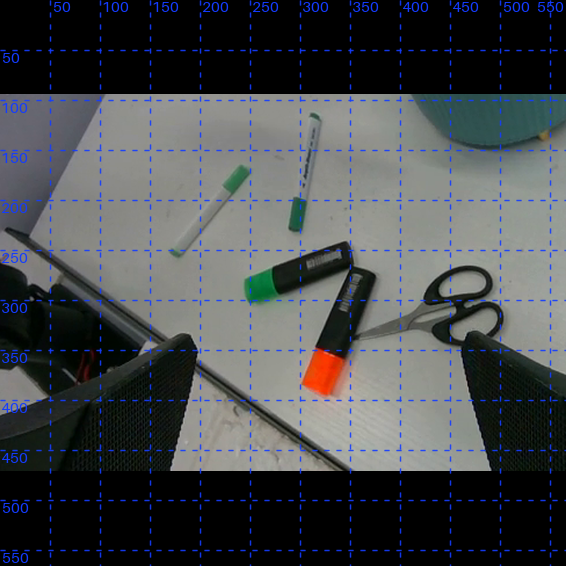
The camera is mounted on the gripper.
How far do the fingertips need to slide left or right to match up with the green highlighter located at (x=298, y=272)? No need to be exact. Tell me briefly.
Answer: Close to 3 cm to the left.
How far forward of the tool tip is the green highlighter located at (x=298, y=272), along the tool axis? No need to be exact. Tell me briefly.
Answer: Looks like 18 cm.
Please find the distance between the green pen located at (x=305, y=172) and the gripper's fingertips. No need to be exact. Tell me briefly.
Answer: 31 cm.
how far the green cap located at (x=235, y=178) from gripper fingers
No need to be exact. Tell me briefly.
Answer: Around 36 cm, I'd say.
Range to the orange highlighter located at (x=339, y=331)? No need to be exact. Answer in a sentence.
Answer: It's 36 cm away.
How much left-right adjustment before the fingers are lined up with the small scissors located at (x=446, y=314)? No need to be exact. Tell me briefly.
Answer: Approximately 8 cm to the right.
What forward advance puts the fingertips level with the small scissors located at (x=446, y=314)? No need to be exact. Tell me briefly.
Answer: 11 cm along the approach axis.
